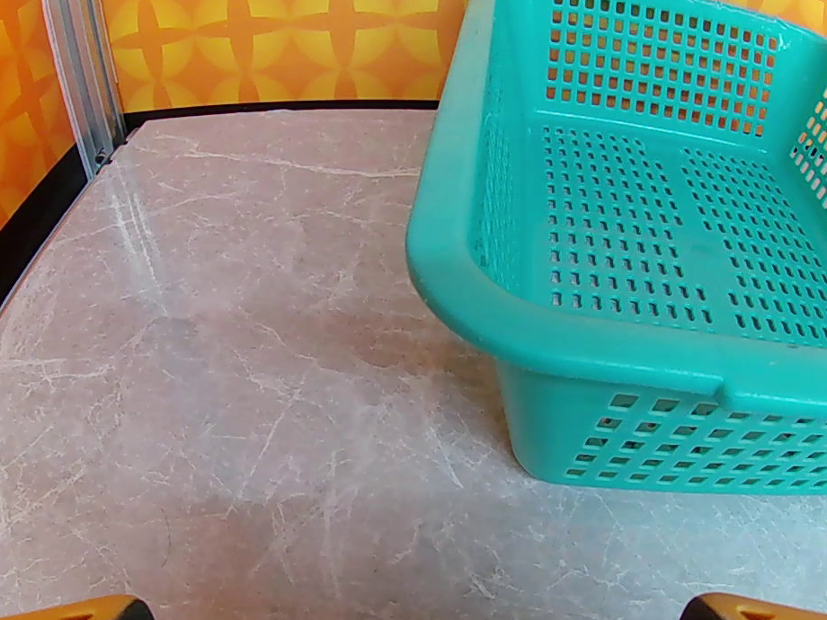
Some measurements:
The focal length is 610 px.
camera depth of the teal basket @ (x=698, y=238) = 0.30 metres.
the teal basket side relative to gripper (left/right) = Right.
